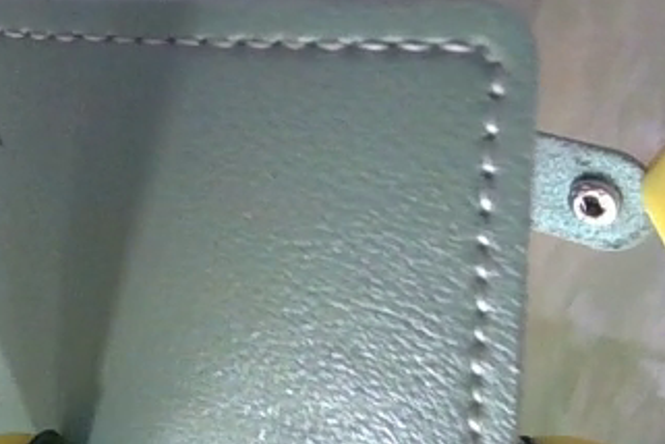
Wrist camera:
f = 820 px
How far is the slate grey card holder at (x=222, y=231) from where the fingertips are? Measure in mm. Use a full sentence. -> The gap between the jaw tips and the slate grey card holder is about 33 millimeters.
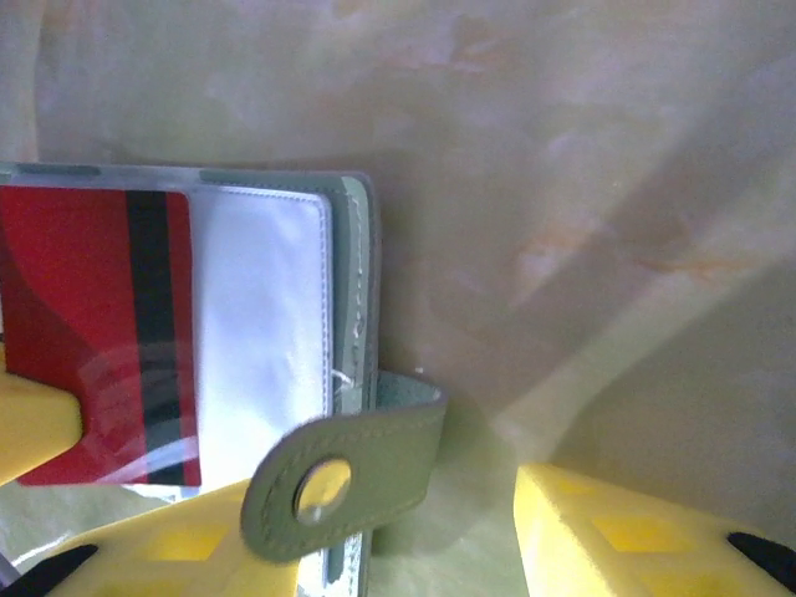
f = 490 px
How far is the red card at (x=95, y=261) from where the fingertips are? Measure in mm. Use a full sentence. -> The gap between the jaw tips and the red card is about 98 millimeters.
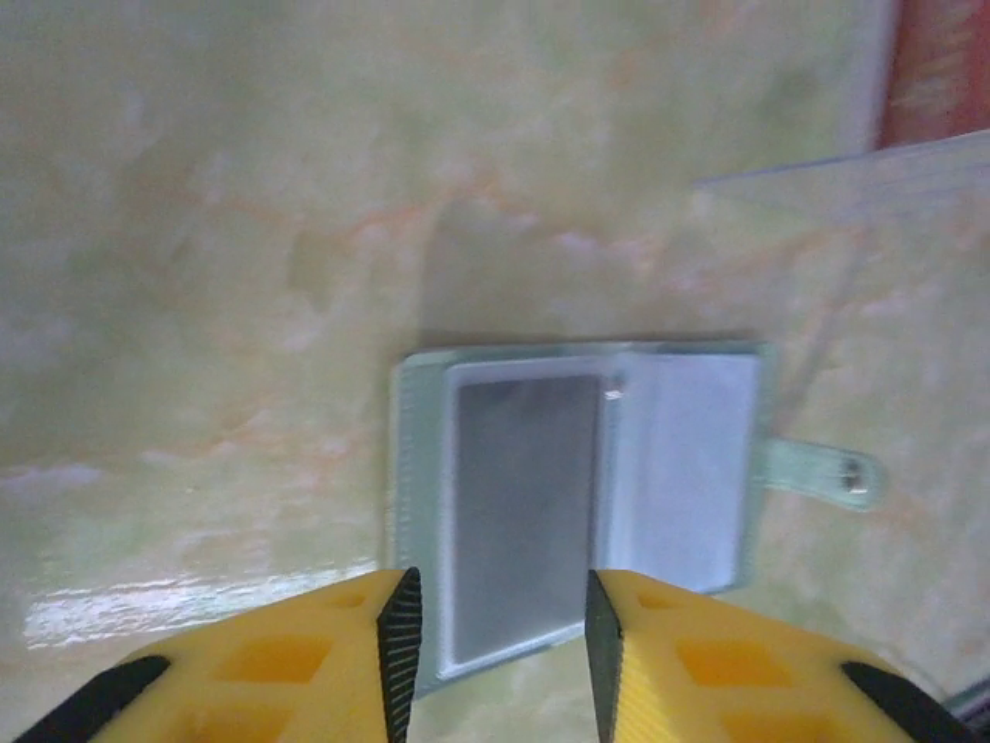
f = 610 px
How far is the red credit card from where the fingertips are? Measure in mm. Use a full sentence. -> The gap between the jaw tips and the red credit card is about 314 millimeters.
